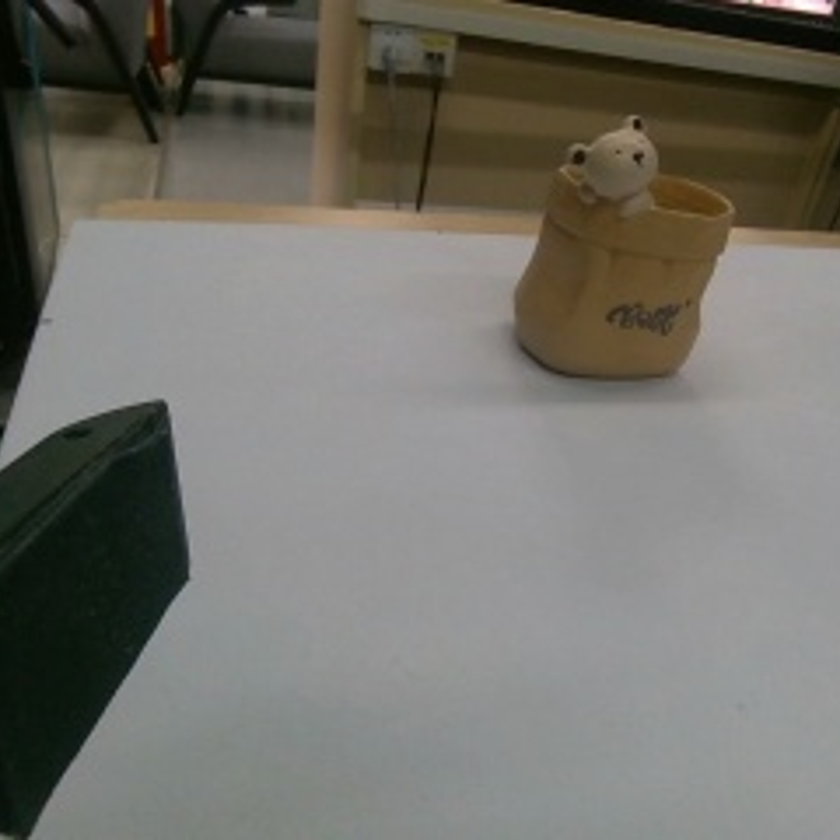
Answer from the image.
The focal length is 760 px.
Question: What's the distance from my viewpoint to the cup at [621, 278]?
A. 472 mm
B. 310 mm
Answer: B

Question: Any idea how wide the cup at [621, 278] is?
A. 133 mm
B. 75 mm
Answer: B

